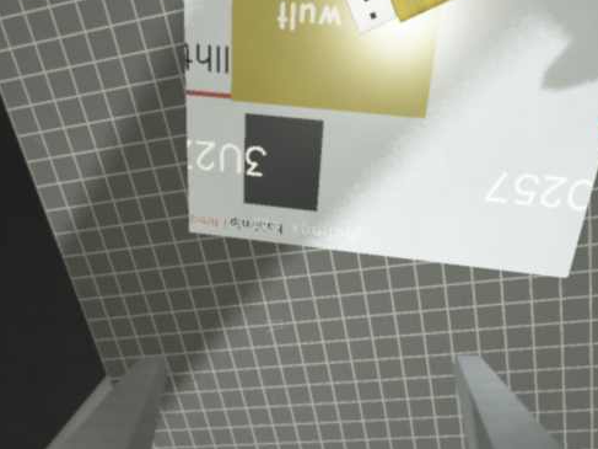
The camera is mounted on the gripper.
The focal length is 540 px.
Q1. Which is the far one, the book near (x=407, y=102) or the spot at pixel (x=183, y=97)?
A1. The spot at pixel (x=183, y=97).

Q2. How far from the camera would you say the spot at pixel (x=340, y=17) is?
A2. 0.169 metres.

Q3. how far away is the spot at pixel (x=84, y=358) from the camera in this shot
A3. 0.785 metres.

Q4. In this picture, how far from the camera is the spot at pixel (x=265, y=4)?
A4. 0.171 metres.

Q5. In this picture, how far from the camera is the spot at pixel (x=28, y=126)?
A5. 0.226 metres.

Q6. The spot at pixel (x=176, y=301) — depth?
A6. 0.244 metres.

